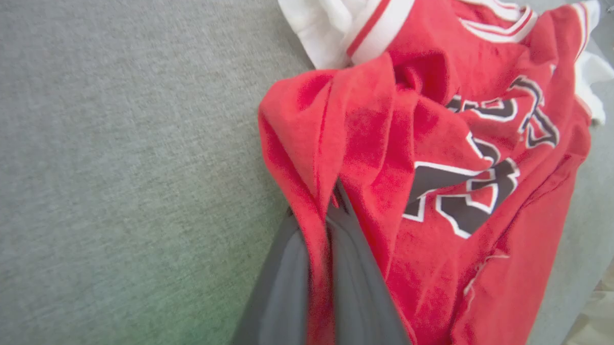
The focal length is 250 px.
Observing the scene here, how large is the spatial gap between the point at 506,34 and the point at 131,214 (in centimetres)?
30.5

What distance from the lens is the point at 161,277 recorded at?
9.0 cm

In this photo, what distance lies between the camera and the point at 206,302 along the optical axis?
0.304 ft

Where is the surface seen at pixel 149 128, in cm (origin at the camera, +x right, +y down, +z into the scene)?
(-6.3, -1.8, 9.9)

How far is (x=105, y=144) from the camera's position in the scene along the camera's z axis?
0.093 meters

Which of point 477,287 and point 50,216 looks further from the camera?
point 477,287

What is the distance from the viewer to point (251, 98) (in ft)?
0.378

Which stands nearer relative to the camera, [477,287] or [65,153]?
[65,153]

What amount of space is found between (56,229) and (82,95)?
2.01 inches

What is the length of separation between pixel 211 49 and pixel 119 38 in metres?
0.038

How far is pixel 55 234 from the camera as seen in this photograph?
0.082m

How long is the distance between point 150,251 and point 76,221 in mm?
27

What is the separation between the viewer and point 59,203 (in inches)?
3.32

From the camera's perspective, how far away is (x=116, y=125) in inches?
3.75

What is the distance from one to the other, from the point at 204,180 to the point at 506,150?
0.181 m

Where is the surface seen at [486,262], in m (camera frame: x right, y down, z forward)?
(0.109, 0.055, 0.148)

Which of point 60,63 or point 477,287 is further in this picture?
point 477,287

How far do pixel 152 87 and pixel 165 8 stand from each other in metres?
0.045

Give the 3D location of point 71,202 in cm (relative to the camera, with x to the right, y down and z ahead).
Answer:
(-8.3, 1.1, 8.5)

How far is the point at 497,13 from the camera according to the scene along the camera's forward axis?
0.211 meters

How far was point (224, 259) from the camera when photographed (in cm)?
9.7
